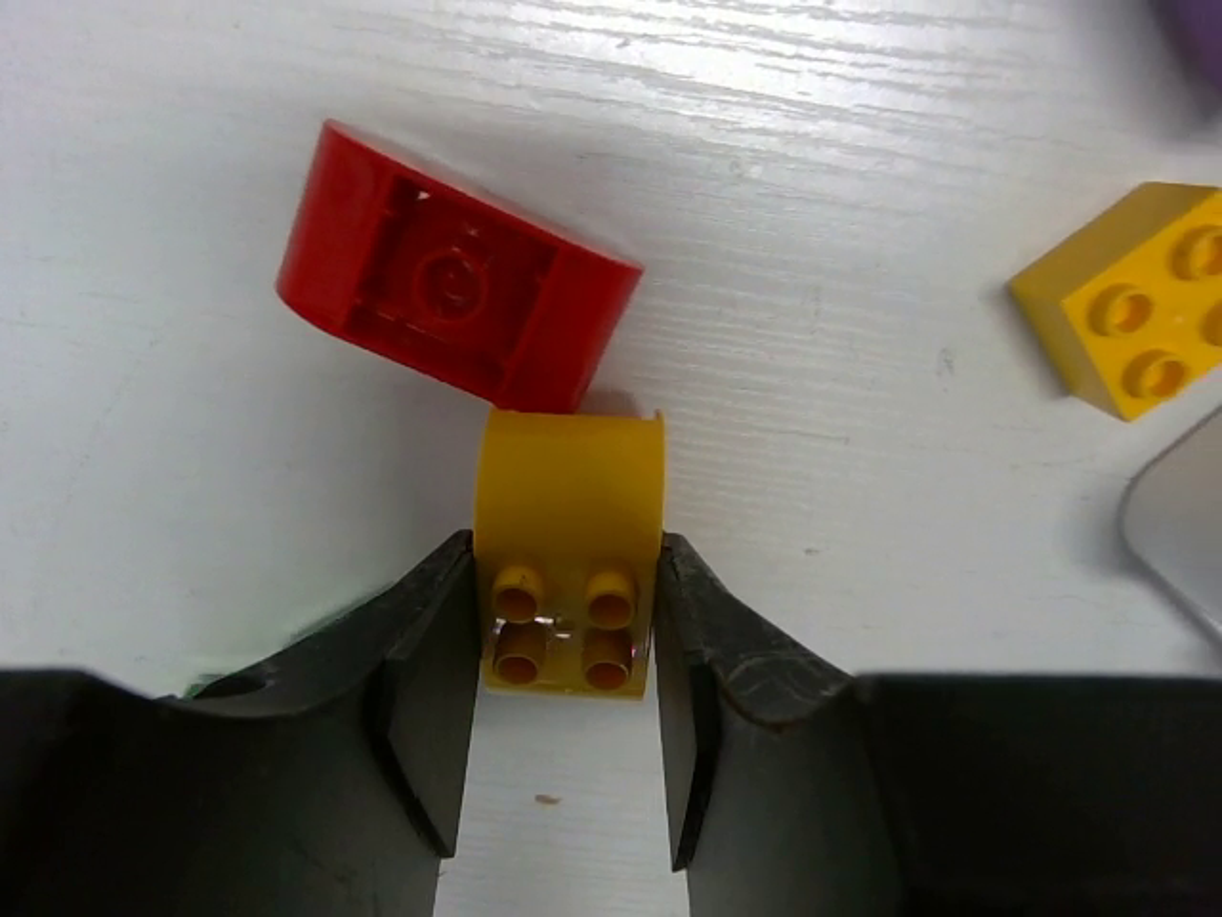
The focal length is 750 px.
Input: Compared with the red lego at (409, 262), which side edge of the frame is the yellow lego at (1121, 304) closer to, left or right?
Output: Right.
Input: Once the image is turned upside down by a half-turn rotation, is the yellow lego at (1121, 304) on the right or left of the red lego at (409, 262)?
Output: Left.
